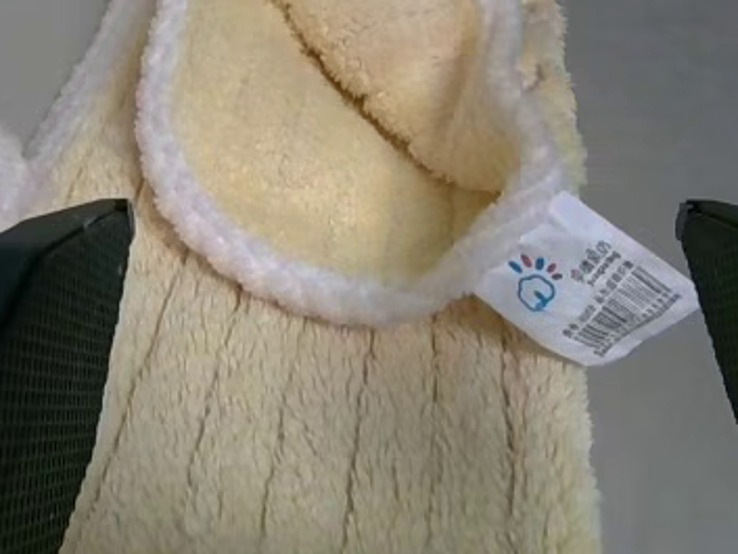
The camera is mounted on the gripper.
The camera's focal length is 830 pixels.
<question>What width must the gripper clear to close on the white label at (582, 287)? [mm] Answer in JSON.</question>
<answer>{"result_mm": 29}</answer>
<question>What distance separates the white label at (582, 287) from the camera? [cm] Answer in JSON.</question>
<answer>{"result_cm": 14.6}</answer>
